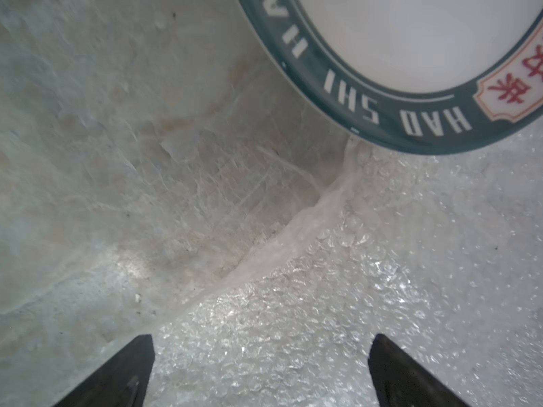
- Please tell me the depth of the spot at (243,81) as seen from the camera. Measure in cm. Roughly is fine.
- 10 cm
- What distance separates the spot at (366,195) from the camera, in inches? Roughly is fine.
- 5 in
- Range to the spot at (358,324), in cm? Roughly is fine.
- 16 cm
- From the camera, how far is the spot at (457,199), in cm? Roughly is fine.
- 15 cm
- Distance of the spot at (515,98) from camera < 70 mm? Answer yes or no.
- no
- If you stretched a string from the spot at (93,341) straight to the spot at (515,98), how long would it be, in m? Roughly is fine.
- 0.23 m
